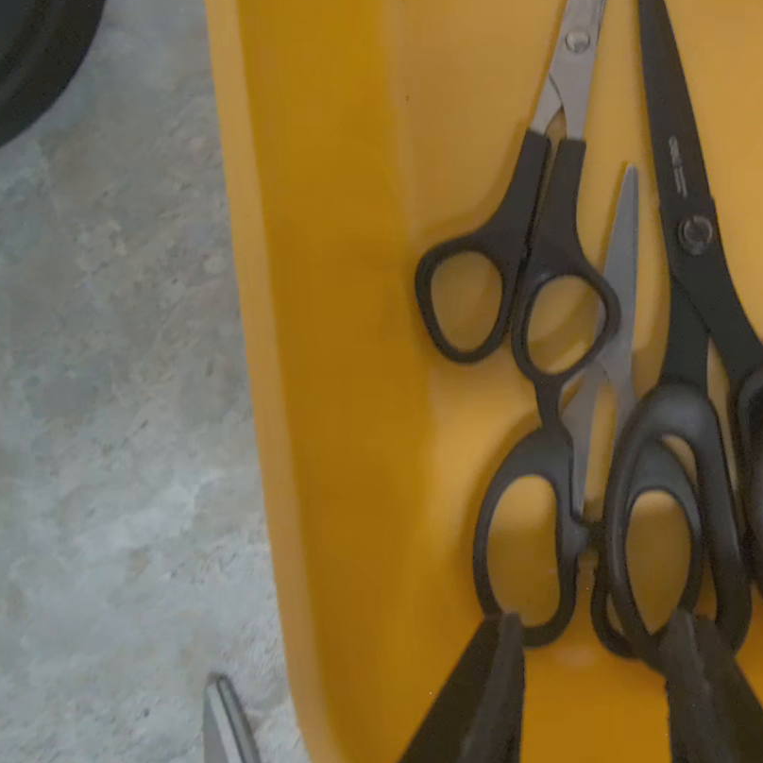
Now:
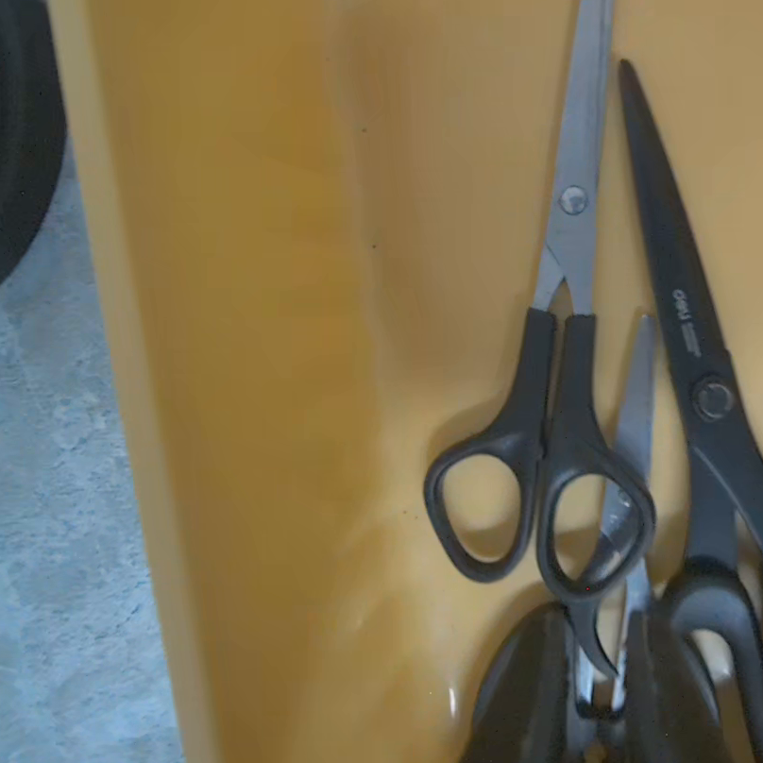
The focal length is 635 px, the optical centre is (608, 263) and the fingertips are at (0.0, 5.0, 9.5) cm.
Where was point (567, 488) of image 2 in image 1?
[545, 286]
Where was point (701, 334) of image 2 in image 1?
[689, 179]
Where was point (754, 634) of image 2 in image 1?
[722, 444]
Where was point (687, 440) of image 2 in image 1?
[670, 281]
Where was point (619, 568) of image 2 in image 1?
[589, 358]
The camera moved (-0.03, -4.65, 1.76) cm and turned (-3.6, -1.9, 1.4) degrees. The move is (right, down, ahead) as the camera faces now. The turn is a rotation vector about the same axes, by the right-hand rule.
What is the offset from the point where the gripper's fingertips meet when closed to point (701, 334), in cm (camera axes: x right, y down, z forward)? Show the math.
In image 1: (689, 179)
Lens distortion: small
With the camera's turn undone = (689, 179) rotated by (3.6, 1.9, -1.4) degrees = (709, 135)
Parallax in y = 135 − 334 = -199 px
Pixels from centre = 135 − 263 = -128 px
Depth = (focal length × move down − pixels from centre × move ahead) / parallax = (635 × (-4.65) − (-128) × 1.76) / (-199) = (-2952.75 − (-225.28)) / (-199) = -2727.47 / (-199) = 13.7 cm
Right of the camera = (x − centre x) × depth / focal length = (701 − 608) × 13.7 / 635 = 2.0 cm
Down from the camera = (y − centre y) × depth / focal length = (334 − 263) × 13.7 / 635 = 1.5 cm
Offset = (right, down, depth) − fingertips = (2.0, 1.5, 13.7) − (0.0, 5.0, 9.5) = (2.0, -3.5, 4.2) cm
Between the fingers? no
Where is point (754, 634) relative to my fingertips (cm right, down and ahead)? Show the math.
In image 1: (722, 444)
Lens distortion: small
With the camera's turn undone = (722, 444) rotated by (3.6, 1.9, -1.4) degrees = (746, 400)
Parallax in y = 400 − 634 = -234 px
Pixels from centre = 400 − 263 = 137 px
Depth = (focal length × move down − pixels from centre × move ahead) / parallax = (635 × (-4.65) − 137 × 1.76) / (-234) = (-2952.75 − 241.12) / (-234) = -3193.87 / (-234) = 13.6 cm
Right of the camera ≈ 3.2 cm
Down from the camera ≈ 7.4 cm
Offset = (right, down, depth) − fingertips = (3.2, 7.4, 13.6) − (0.0, 5.0, 9.5) = (3.2, 2.4, 4.1) cm
Between the fingers? no
